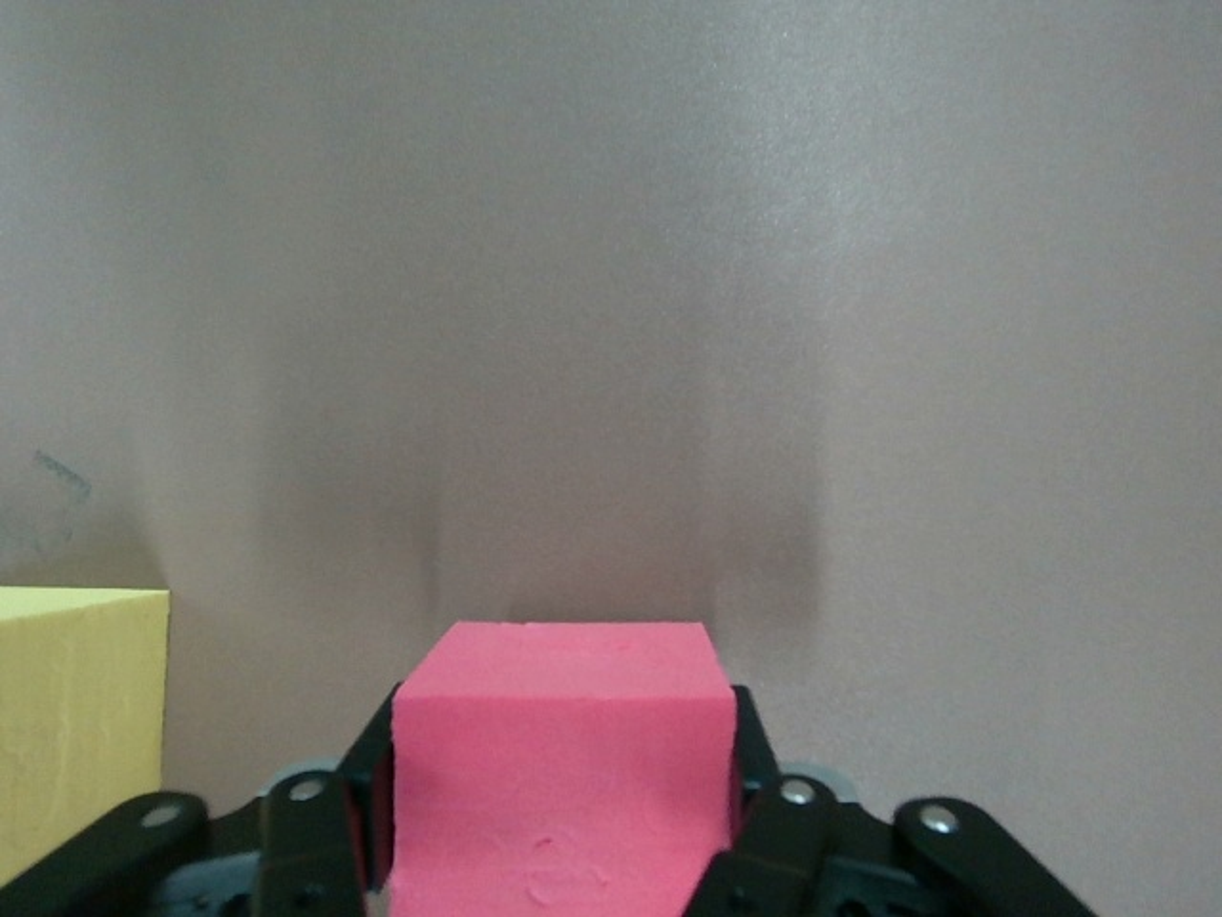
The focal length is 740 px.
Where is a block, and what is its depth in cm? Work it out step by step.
Location: (566, 749)
Opposite edges: (396, 769), (730, 769)
Size in pixels = 730 - 396 = 334 px
Real size ~ 5.7 cm
Distance = focal length * real size / size in pixels = 740 * 5.7 / 334 = 12.6 cm
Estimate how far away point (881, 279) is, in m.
0.189
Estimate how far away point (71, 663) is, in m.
0.169
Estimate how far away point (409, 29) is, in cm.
20.4
